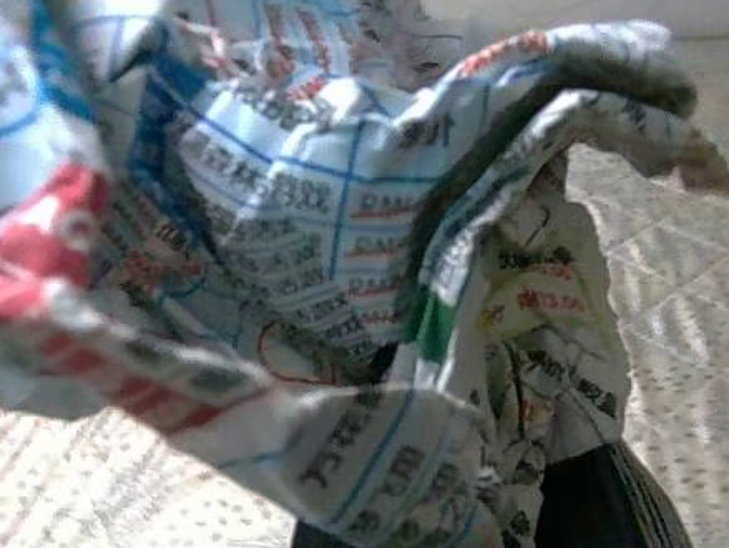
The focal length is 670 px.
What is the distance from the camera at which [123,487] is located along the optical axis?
54.3 cm

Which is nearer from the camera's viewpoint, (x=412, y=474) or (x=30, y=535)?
(x=412, y=474)

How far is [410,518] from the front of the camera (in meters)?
0.059

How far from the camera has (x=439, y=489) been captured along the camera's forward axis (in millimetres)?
59

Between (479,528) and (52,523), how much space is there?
0.553 meters

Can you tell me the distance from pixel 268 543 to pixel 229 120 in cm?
47.4

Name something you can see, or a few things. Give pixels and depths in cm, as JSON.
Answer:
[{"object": "paper", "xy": [298, 261], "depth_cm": 6.3}]

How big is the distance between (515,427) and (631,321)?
0.615 m

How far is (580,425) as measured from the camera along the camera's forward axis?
6.6 centimetres

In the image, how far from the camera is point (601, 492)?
0.205 feet

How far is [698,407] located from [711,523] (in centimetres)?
11.1

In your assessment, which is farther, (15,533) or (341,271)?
(15,533)

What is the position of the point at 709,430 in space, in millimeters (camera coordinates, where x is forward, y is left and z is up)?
(519, -276, -125)

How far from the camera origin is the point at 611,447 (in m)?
0.066

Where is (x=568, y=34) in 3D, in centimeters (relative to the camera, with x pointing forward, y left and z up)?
(6.1, -1.8, 2.2)

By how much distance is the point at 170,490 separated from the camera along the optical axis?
1.753ft

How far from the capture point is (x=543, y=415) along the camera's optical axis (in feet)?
0.215
